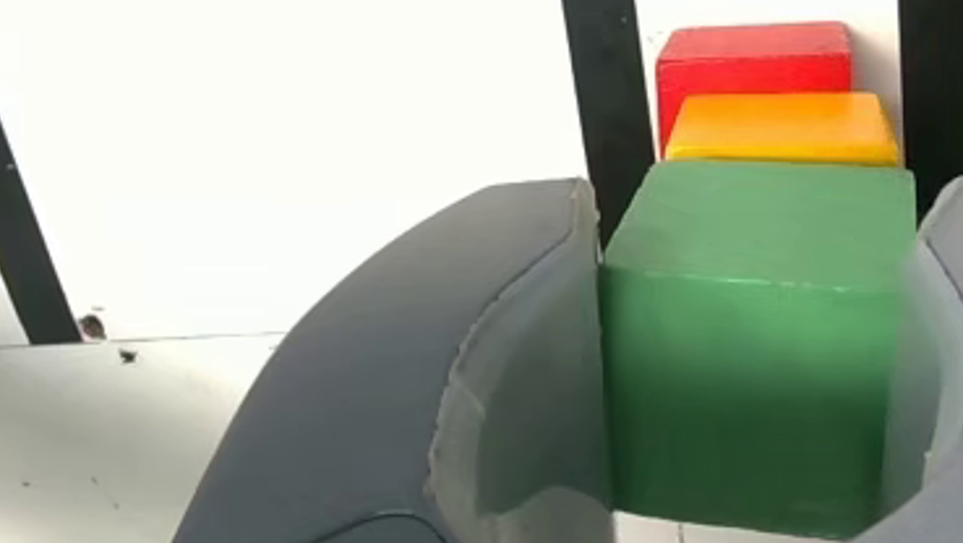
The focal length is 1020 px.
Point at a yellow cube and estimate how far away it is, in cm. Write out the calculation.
Location: (844, 126)
Endpoints: (678, 121), (892, 130)
Apparent span = sqrt((892 - 678)^2 + (130 - 121)^2) = 214 px
Real span: about 3.8 cm
Depth = focal length * real span / apparent span = 1020 * 3.8 / 214 = 18.1 cm
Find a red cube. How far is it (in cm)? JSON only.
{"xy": [716, 58], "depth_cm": 21.1}
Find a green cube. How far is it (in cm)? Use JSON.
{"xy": [721, 327], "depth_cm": 12.1}
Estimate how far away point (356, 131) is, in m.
0.27
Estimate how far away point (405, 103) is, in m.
0.27
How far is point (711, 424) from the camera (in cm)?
12.5
